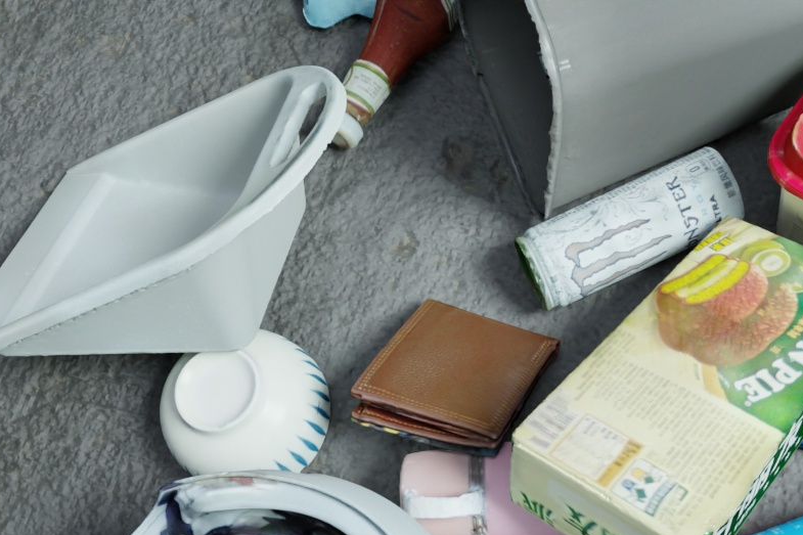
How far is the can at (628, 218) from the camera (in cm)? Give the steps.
Endpoints: (529, 276), (736, 179)
Actual size ≈ 15.5 cm
Size in the image = √((736 − 529)² + (276 − 179)²) = 229 px
Focal length ≈ 940 px
Depth = focal length × actual size ÷ size in the image = 940 × 15.5 ÷ 229 = 63.6 cm
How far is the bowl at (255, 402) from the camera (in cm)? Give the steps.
Endpoints: (159, 404), (331, 404)
Actual size ≈ 11.7 cm
Size in the image = 331 − 159 = 172 px
Depth = focal length × actual size ÷ size in the image = 940 × 11.7 ÷ 172 = 63.9 cm
